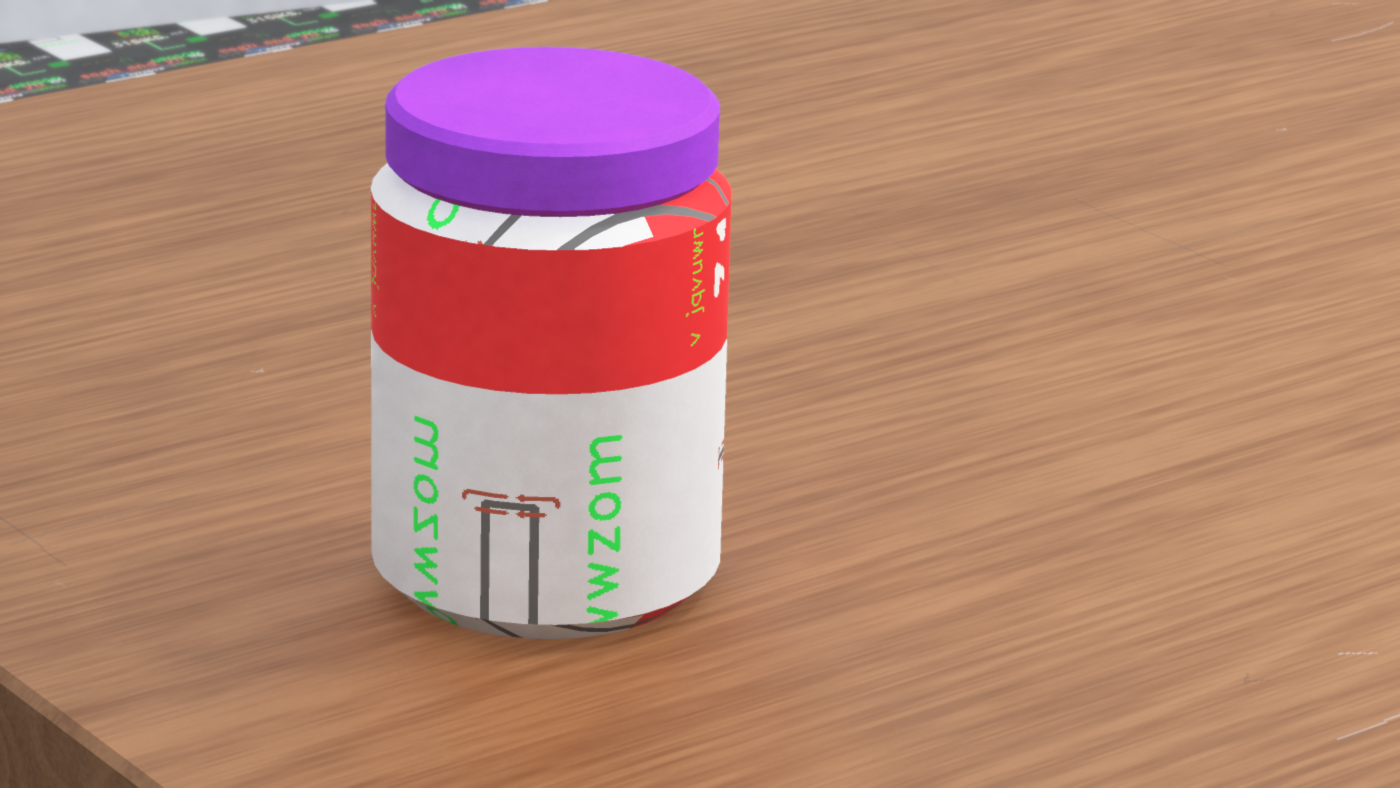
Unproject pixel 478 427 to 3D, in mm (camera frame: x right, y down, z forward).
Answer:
(-44, 7, 828)

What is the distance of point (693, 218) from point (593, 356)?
0.111 ft

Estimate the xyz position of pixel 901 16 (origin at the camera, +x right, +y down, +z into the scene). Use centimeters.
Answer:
(6.1, -11.4, 126.2)

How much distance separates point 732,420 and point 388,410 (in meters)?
0.14

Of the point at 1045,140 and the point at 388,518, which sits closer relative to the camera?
the point at 388,518

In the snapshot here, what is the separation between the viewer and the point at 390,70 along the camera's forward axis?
1199mm

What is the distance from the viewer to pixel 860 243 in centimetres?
107.4

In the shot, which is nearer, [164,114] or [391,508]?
[391,508]

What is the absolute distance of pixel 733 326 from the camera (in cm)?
101.6

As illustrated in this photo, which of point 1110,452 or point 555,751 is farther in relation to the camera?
point 1110,452

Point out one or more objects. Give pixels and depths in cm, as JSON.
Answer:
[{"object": "jar", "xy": [548, 340], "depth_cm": 81.8}]

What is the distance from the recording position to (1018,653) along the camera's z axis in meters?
0.85

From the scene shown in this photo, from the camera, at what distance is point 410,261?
32.47 inches

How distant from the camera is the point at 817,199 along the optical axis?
1.10 meters

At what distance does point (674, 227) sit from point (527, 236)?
0.098ft

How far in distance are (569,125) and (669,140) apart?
0.065 ft

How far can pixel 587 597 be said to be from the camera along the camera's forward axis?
840 millimetres

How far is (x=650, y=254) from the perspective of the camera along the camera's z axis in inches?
32.21
